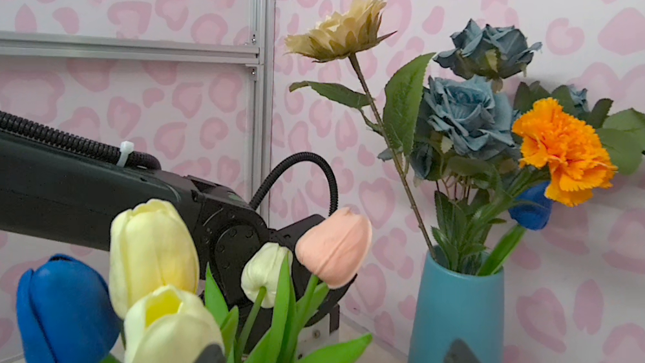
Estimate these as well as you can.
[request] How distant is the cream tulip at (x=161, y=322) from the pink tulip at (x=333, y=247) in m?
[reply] roughly 0.12 meters
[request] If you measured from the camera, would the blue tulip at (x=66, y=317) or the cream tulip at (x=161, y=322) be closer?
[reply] the cream tulip
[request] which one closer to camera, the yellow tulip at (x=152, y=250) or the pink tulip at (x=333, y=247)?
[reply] the yellow tulip
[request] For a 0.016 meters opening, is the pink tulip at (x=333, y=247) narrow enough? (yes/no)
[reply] no
